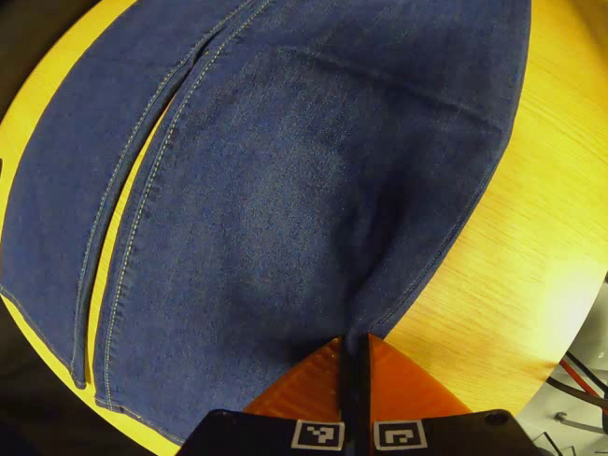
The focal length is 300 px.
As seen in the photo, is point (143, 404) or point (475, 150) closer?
point (475, 150)

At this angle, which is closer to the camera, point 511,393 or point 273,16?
point 511,393

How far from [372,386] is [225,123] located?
0.15m

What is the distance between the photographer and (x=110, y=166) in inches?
6.63

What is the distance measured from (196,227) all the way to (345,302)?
0.275ft

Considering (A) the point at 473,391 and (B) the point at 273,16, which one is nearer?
(A) the point at 473,391

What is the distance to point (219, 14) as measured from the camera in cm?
16.2

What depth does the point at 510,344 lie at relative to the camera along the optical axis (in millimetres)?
113

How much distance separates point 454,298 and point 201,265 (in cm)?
12.3

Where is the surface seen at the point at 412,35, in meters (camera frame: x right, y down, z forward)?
(0.056, -0.126, 0.130)

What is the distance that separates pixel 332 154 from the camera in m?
0.14

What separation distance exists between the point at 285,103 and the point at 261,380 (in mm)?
160

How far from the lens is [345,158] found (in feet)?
0.44

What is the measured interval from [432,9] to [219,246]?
0.675ft

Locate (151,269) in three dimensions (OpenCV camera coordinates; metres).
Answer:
(-0.086, 0.026, 0.151)

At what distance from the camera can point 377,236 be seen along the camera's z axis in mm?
127

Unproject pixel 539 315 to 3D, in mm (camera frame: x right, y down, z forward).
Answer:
(117, 53, 111)

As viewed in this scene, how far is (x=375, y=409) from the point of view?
74 millimetres

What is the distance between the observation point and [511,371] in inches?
4.38

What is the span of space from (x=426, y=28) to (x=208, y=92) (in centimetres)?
13.5

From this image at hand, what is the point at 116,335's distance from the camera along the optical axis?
0.15 m
